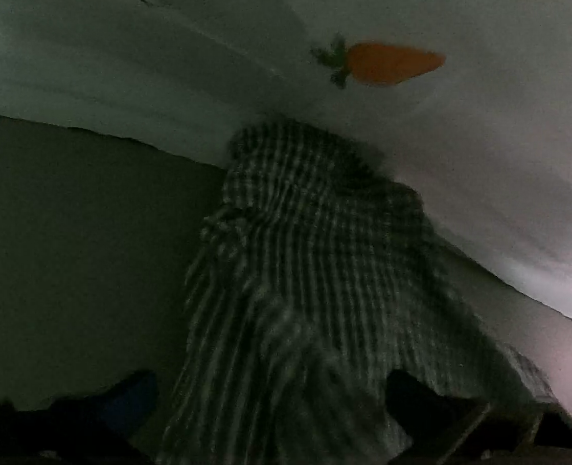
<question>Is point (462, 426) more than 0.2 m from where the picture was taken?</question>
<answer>nope</answer>
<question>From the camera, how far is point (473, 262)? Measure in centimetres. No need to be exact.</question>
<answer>38</answer>
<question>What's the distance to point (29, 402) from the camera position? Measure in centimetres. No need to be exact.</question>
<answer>15</answer>
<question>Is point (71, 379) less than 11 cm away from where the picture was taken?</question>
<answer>nope</answer>
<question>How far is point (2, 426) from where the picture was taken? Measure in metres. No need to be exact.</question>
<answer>0.07</answer>
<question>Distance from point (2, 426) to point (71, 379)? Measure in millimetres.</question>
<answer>108</answer>
